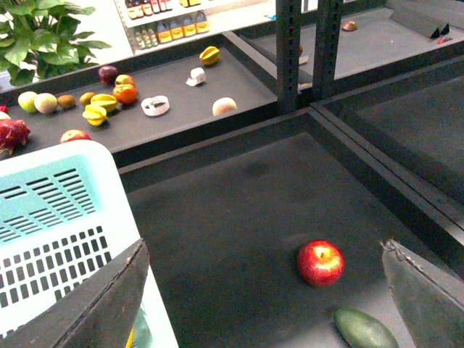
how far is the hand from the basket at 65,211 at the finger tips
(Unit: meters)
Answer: Approx. 0.388 m.
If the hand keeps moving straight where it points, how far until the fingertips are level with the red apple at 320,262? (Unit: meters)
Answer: Approx. 0.279 m.
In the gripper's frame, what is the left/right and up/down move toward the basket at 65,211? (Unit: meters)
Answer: Left by 0.243 m / down by 0.173 m.
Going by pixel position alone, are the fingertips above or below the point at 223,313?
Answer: Above.
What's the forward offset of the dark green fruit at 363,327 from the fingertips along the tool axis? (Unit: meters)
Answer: Approx. 0.185 m.
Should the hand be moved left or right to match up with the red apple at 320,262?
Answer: Right.
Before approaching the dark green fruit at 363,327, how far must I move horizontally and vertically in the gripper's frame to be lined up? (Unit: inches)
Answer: Right by 7.5 in / down by 13.5 in.
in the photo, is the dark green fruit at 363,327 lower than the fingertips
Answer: Yes.
